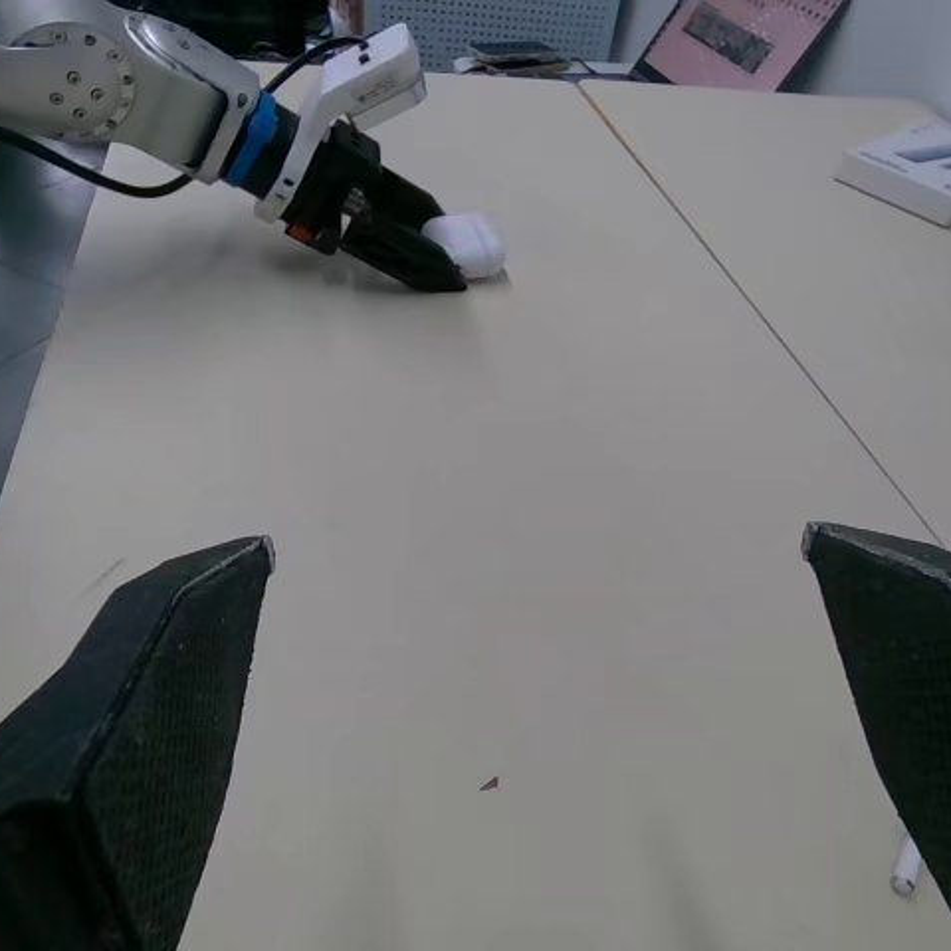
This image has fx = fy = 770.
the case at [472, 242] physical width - 0.046m
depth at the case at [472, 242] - 0.451m
